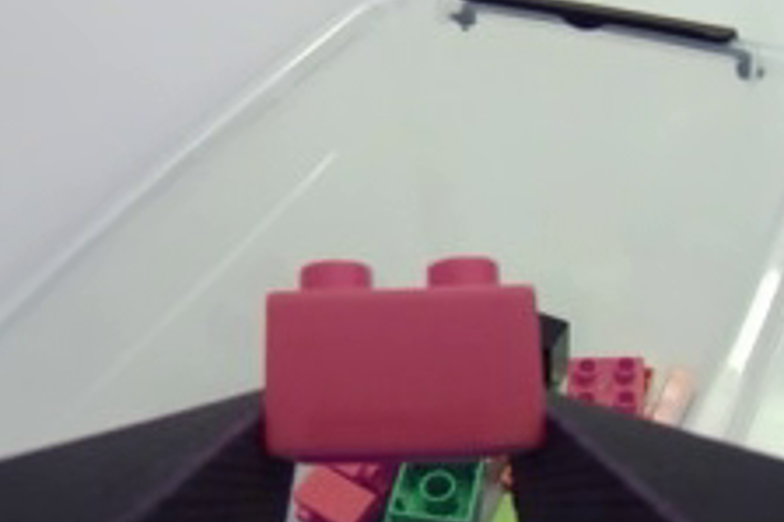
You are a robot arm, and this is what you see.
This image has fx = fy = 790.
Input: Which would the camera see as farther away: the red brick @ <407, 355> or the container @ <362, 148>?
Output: The container
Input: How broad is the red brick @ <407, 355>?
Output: 1.9 cm
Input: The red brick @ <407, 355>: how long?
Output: 3.1 cm
